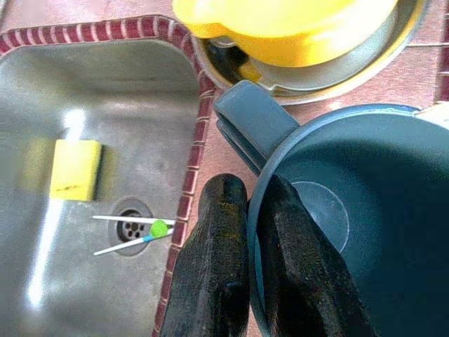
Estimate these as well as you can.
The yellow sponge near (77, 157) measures 0.071 meters across.
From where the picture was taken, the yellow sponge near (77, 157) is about 0.440 meters away.
